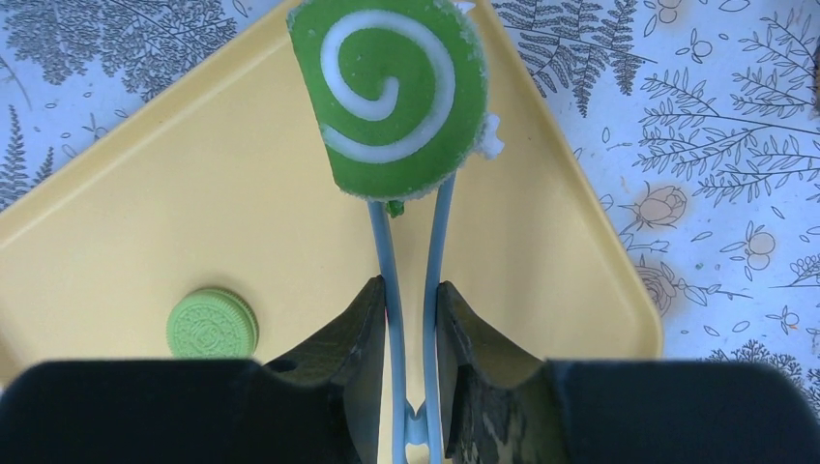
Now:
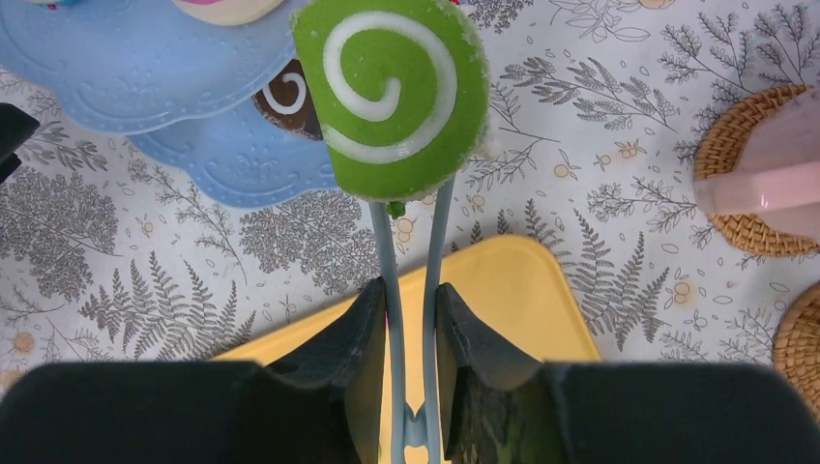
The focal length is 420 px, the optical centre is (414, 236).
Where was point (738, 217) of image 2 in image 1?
out of view
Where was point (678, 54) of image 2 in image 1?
out of view
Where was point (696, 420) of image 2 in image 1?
on the gripper
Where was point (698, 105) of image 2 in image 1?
out of view
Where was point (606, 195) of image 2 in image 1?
out of view
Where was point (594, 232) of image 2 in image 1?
out of view
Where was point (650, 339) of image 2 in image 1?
[627, 90]
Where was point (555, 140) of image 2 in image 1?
out of view
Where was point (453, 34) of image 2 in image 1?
moved
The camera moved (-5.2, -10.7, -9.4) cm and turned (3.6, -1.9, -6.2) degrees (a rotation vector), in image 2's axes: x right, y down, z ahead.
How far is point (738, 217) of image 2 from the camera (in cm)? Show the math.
In image 1: out of view, so can't triangulate
Depth by eye: about 24.8 cm
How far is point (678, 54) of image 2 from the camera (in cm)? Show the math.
In image 1: out of view, so can't triangulate
Depth by eye: about 25.1 cm
